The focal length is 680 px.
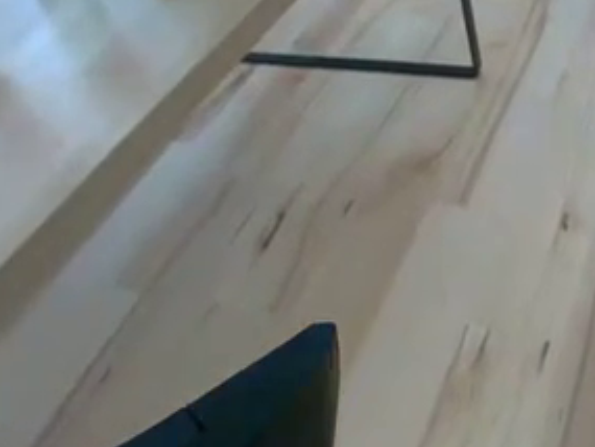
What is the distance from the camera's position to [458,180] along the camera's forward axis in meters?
0.36

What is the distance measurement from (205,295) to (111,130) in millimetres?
164

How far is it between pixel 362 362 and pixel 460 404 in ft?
0.16

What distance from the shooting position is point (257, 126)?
45.8cm

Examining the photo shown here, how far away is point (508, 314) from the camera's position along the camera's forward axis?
294 millimetres

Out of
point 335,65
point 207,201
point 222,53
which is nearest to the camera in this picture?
point 222,53

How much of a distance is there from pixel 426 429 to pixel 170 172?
252 mm

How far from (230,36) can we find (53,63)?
66mm

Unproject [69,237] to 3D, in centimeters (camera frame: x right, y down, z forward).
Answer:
(-6.0, 0.4, 19.6)

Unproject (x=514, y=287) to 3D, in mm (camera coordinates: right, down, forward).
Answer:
(101, 30, 303)

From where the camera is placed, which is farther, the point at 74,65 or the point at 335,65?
the point at 335,65

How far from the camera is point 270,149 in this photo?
0.43 metres

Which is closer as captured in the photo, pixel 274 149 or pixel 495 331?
pixel 495 331

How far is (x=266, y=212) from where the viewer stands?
0.40 m

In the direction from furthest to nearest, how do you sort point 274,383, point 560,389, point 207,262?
1. point 207,262
2. point 560,389
3. point 274,383

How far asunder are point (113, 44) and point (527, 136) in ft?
0.74

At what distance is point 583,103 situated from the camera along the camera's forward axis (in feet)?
1.23

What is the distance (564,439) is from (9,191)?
8.19 inches

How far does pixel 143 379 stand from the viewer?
338mm

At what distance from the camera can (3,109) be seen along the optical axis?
9.54 inches

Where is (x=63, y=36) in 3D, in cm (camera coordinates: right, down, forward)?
(-8.5, -7.0, 27.2)

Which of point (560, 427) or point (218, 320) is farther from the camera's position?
point (218, 320)

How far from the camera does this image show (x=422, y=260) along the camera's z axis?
0.33 meters
